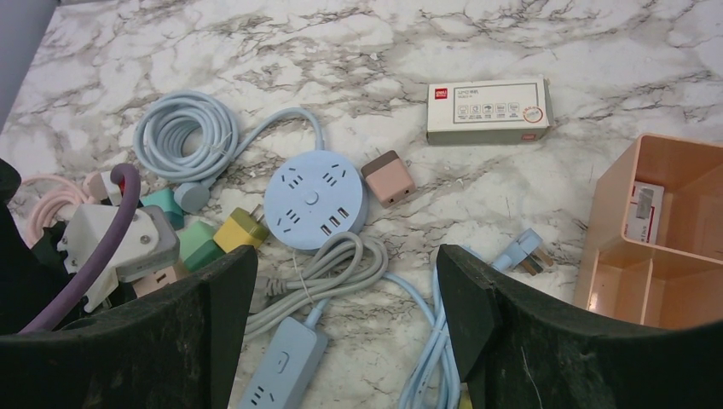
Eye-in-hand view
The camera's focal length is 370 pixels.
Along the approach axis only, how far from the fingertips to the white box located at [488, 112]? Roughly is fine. 0.22 m
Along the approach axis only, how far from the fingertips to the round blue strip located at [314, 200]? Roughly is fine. 0.17 m
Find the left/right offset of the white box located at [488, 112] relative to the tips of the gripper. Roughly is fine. right by 0.13 m
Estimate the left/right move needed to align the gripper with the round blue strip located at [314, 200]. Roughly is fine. left by 0.04 m
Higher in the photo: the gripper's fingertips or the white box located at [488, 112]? the white box located at [488, 112]
